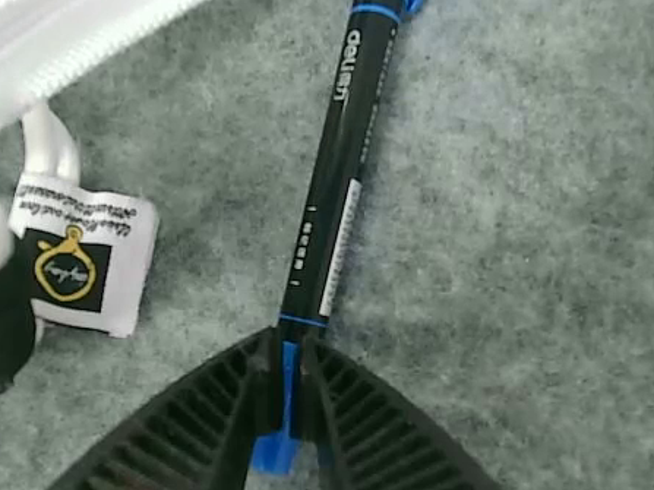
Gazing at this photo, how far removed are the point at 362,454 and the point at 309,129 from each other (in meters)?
0.07

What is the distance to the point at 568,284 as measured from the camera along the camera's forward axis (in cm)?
13.8

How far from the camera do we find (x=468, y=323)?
0.14m

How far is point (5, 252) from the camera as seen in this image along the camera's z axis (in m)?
0.09

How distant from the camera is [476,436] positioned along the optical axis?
13.5 centimetres

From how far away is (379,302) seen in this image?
13.8 centimetres

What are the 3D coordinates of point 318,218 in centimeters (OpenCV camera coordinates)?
(-0.2, -0.5, 13.2)

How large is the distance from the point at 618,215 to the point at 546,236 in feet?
0.05

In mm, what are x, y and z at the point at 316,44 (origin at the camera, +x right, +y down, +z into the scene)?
(-2, -44, 144)

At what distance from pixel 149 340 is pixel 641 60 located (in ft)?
0.40

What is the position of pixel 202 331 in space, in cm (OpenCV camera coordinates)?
(-2.6, 1.8, 13.8)

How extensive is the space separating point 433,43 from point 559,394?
79mm

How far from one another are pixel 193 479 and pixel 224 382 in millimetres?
24

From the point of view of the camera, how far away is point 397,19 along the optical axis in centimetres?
13.9

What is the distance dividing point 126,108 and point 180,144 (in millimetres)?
14

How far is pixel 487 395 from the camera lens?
0.446 ft

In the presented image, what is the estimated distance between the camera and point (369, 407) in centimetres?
10.8

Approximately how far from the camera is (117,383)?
0.449 feet
